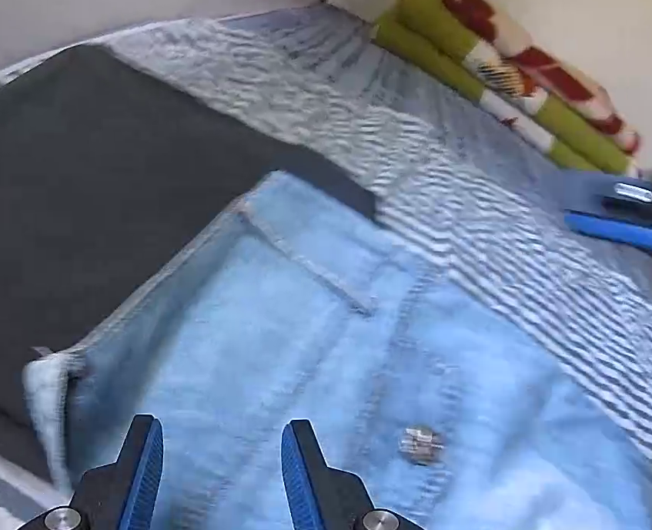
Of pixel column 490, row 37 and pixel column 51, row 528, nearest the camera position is pixel column 51, row 528.
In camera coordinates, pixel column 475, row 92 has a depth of 1.3 metres.
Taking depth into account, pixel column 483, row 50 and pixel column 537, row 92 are 0.2 metres apart.
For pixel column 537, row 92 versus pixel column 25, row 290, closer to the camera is pixel column 25, row 290.
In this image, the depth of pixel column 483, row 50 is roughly 1.3 metres.
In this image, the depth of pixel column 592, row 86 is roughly 1.3 metres.
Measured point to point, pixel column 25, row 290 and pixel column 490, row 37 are 1.4 metres apart.
